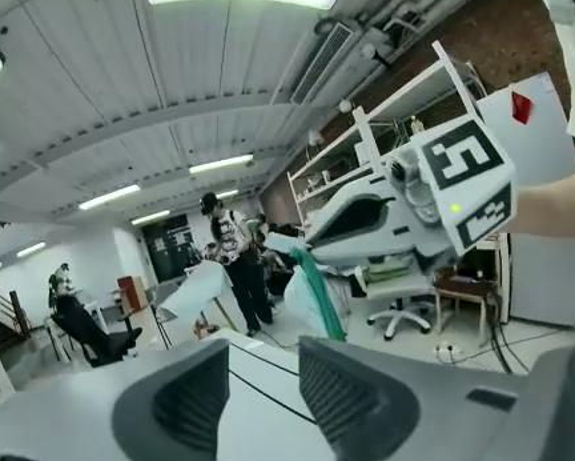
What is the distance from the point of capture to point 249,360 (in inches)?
17.34

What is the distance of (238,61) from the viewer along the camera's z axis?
70.80 inches

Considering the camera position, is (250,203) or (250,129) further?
(250,203)

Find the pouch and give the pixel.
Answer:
(322, 301)

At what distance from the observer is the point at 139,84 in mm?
1498

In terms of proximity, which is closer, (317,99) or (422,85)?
(422,85)

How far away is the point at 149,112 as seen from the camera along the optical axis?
76.34 inches

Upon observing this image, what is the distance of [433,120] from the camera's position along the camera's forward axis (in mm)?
1724

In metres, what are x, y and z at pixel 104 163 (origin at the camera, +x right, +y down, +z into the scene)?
(-2.887, -1.142, 2.406)

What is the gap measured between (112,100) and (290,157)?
369.7 cm

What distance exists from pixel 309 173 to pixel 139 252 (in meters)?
4.271

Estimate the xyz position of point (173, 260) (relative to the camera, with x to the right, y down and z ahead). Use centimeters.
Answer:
(-270.0, 69.9, 429.5)

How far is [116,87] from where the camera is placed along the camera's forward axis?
1.363 m

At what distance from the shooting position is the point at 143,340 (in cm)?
235.5

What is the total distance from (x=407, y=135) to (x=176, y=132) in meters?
3.128

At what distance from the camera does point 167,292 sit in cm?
231.4

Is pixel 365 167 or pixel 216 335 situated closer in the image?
pixel 216 335

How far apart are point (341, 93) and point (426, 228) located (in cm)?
308.7
